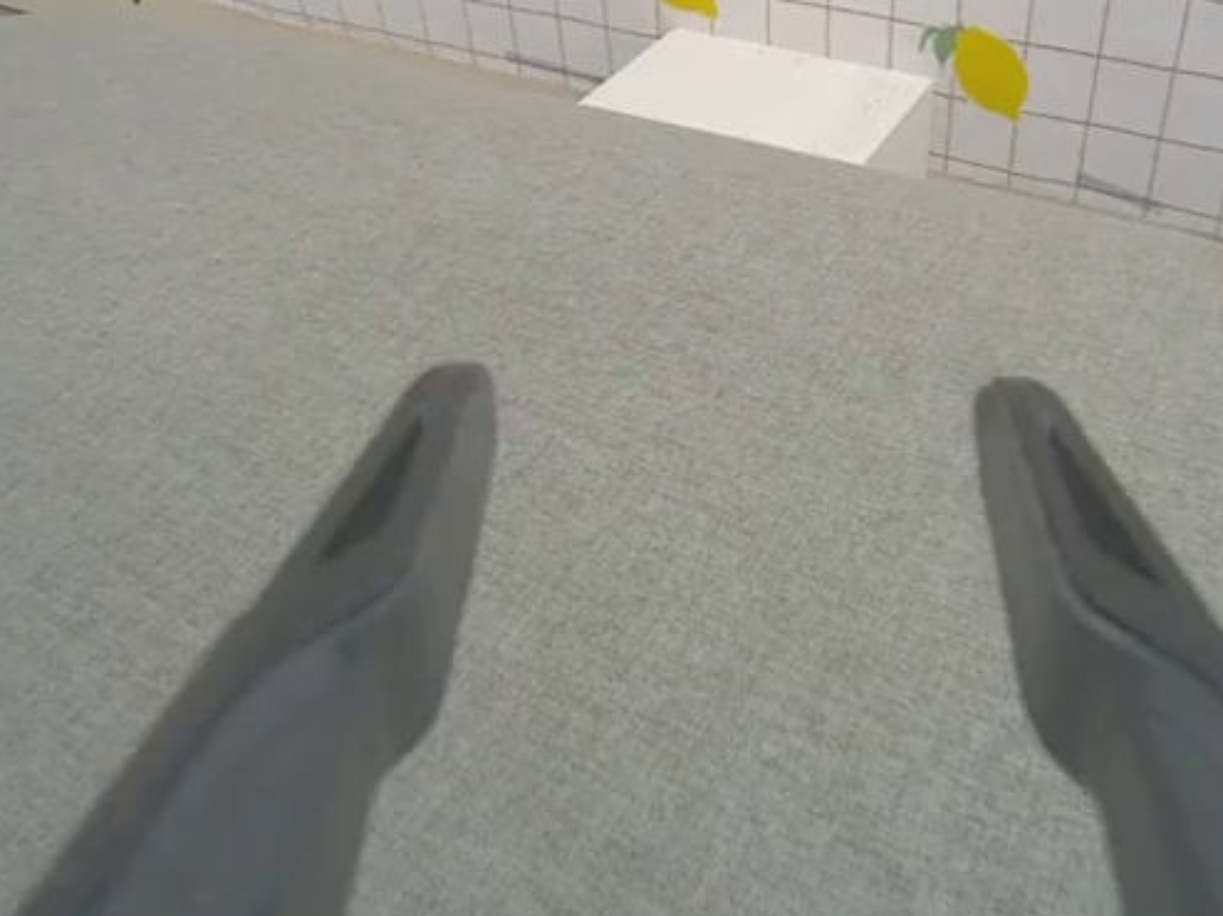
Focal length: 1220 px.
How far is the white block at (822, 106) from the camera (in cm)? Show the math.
Real span ≈ 21.6 cm
Endpoints: (621, 68), (935, 128)
Apparent span = sqrt((935 - 621)^2 + (128 - 68)^2) = 320 px
Distance = focal length * real span / apparent span = 1220 * 21.6 / 320 = 82.3 cm
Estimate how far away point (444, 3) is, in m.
0.99
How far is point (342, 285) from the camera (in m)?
0.29
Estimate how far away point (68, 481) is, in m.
0.24
